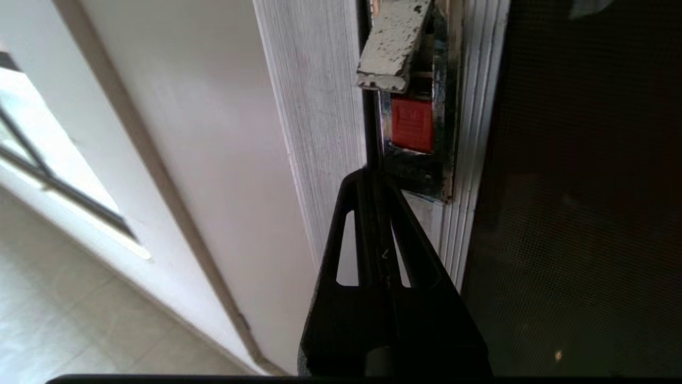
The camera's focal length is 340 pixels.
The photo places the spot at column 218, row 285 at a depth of 92.1cm.
